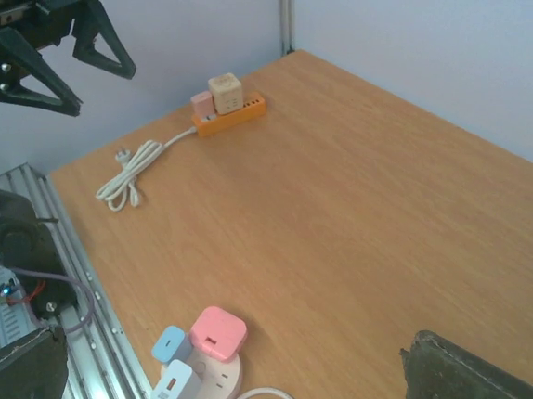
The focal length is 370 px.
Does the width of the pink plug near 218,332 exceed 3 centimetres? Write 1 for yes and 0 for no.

1

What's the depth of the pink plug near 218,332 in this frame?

45.6 centimetres

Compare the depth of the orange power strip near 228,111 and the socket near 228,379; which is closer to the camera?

The socket

